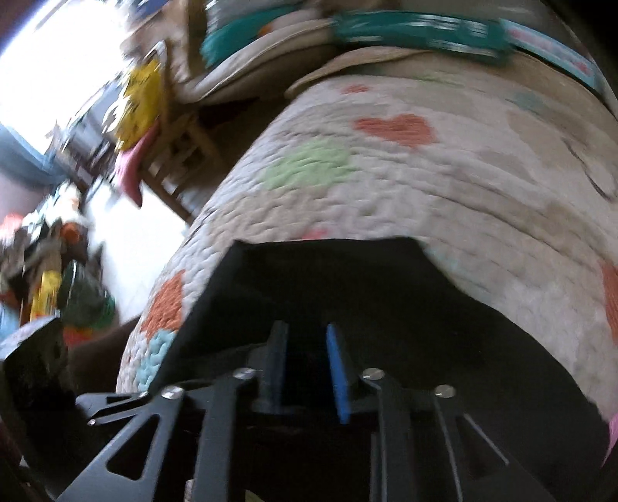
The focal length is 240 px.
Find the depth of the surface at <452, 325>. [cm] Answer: 11.3
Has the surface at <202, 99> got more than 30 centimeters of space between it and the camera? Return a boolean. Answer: true
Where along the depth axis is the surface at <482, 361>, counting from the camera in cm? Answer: 9.9
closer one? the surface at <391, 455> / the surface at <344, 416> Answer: surface at <391, 455>
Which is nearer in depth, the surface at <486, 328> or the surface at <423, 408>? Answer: surface at <423, 408>
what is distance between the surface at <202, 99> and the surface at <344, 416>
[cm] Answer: 74.0
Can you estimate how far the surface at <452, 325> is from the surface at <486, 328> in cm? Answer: 2.4
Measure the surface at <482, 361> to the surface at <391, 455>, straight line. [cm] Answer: 10.0
